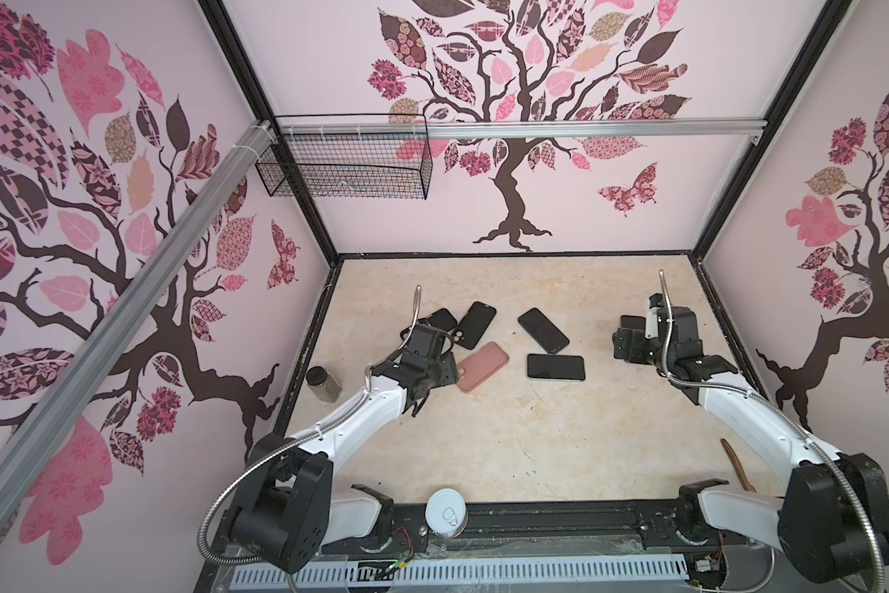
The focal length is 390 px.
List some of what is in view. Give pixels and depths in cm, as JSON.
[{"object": "black wire basket", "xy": [390, 166], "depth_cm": 82.1}, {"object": "white slotted cable duct", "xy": [672, 567], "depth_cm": 71.8}, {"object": "white round can", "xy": [446, 512], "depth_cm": 72.2}, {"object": "glass spice jar", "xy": [318, 380], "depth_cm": 85.8}, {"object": "black smartphone", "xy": [534, 321], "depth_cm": 108.2}]
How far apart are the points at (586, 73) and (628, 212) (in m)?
0.45
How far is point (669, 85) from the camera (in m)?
0.89
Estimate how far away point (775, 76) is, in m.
0.88
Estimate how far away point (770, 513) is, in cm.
49.7
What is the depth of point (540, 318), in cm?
107.6
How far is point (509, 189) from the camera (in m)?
1.12
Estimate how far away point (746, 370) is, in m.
1.03
